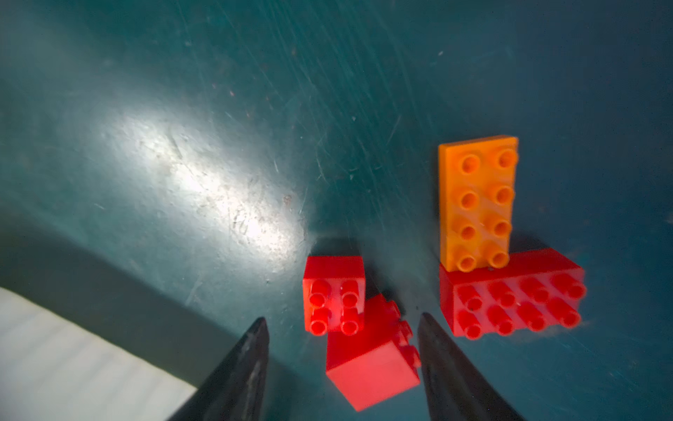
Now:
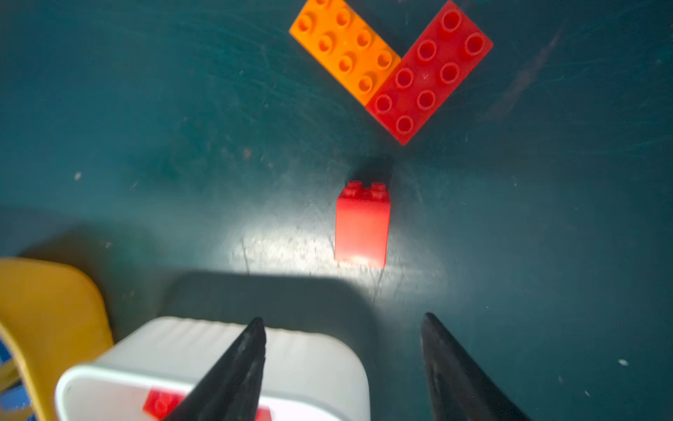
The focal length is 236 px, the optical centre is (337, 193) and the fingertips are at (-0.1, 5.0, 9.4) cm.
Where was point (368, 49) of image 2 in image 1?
[496, 239]
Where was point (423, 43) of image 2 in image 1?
[541, 289]
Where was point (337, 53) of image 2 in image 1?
[470, 217]
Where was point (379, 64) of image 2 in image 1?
[493, 259]
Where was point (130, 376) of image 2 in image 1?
out of view
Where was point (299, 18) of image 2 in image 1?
[471, 156]
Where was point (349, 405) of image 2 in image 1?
out of view
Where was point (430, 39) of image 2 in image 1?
[548, 291]
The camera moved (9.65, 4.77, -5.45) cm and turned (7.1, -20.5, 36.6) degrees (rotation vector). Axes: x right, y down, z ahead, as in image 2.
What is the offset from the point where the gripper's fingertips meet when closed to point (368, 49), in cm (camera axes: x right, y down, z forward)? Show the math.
Same point in image 1: (496, 239)
Lens distortion: small
Corrected for the turn = (496, 239) rotated by (-7.1, 20.5, -36.6) degrees = (668, 109)
Parallax in x = 668 - 368 = 300 px
Pixels from centre = 668 - 337 = 331 px
Depth = (focal length × move right - pixels from centre × move ahead) / parallax = (236 × 9.65 - 331 × (-5.45)) / 300 = (2277.4 - (-1803.95)) / 300 = 4081.35 / 300 = 13.6 cm
Right of the camera ≈ 1.7 cm
Down from the camera ≈ -7.7 cm
Offset = (right, down, depth) - fingertips = (1.7, -7.7, 13.6) - (-0.1, 5.0, 9.4) = (1.8, -12.7, 4.2) cm
Is that point where the fingertips would close? no
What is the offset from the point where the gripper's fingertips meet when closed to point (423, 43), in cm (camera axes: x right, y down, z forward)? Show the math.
Same point in image 1: (541, 289)
Lens distortion: small
Corrected for the turn = (541, 289) rotated by (-7.1, 20.5, -36.6) degrees = (829, 116)
Parallax in x = 829 - 423 = 406 px
Pixels from centre = 829 - 337 = 492 px
Depth = (focal length × move right - pixels from centre × move ahead) / parallax = (236 × 9.65 - 492 × (-5.45)) / 406 = (2277.4 - (-2681.4)) / 406 = 4958.8 / 406 = 12.2 cm
Right of the camera ≈ 4.4 cm
Down from the camera ≈ -7.2 cm
Offset = (right, down, depth) - fingertips = (4.4, -7.2, 12.2) - (-0.1, 5.0, 9.4) = (4.5, -12.2, 2.8) cm
Is that point where the fingertips would close? no
